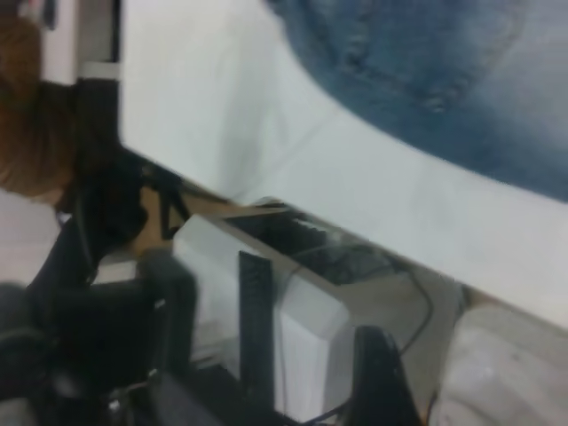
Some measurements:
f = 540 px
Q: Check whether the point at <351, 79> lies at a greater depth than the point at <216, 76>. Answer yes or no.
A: no
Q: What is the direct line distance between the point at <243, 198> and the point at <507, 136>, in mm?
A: 302 mm
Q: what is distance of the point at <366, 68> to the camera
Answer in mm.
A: 392 mm
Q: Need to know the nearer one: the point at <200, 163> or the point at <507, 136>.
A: the point at <507, 136>
